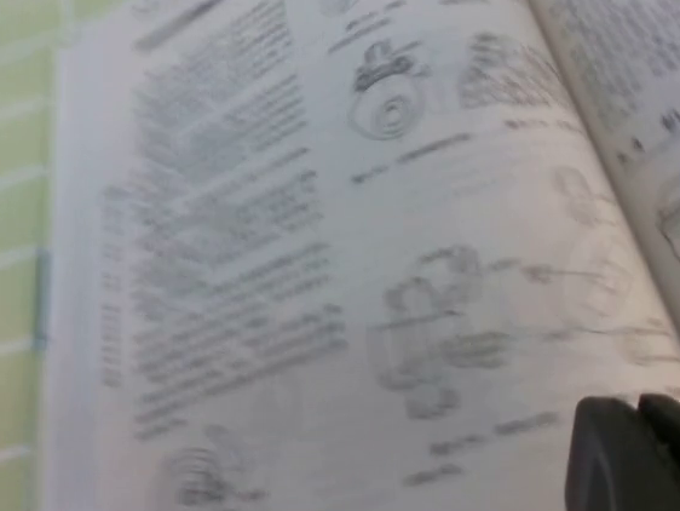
Question: From where this photo was taken, how far away is point x=511, y=434?
1. 19.5cm
2. 10.3cm
Answer: 1.

Question: From where this photo was taken, how far away is point x=621, y=501?
1. 8.0cm
2. 12.7cm
3. 5.1cm
4. 3.2cm
Answer: 1.

Question: From where this photo was taken, how far away is point x=245, y=359?
1. 39.5cm
2. 9.1cm
3. 24.2cm
4. 14.9cm
Answer: 3.

Question: From where this photo was taken, how far away is point x=482, y=434?
1. 19.8cm
2. 11.8cm
Answer: 1.

Question: From where this photo was taken, how far away is point x=324, y=367?
1. 33.3cm
2. 22.8cm
Answer: 2.

